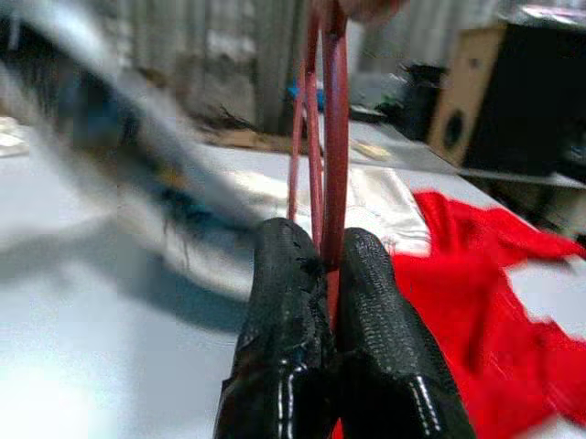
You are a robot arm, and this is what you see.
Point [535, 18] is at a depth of 84 cm.
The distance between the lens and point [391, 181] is 43 cm.
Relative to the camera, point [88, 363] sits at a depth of 26 cm.
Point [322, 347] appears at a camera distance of 6 cm.
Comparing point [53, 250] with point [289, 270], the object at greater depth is point [53, 250].
